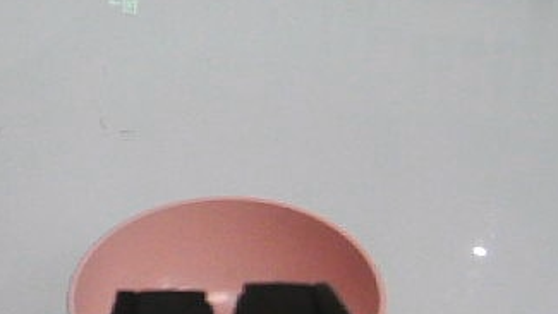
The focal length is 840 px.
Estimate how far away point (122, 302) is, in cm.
11.3
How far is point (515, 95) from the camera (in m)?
0.649
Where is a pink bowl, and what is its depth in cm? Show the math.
Pixel: (212, 244)
Edges: (72, 282), (370, 261)
Size in the image = √((370 - 72)² + (282 - 261)²) = 299 px
True size ≈ 13.8 cm
Distance = focal length · true size / size in the image = 840 · 13.8 / 299 = 38.8 cm
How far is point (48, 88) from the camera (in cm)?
66.5
